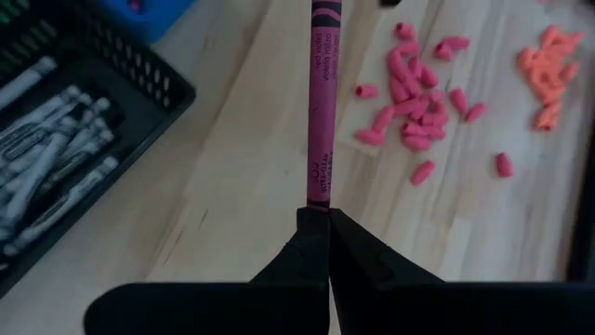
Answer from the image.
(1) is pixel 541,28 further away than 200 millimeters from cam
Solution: Yes.
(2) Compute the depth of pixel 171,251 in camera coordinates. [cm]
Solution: 20.8 centimeters.
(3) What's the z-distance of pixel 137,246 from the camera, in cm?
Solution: 20.2 centimeters.
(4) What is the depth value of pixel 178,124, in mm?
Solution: 219 millimeters.
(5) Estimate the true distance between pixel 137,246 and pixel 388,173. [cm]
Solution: 20.5 centimeters.
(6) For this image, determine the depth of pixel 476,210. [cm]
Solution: 29.2 centimeters.
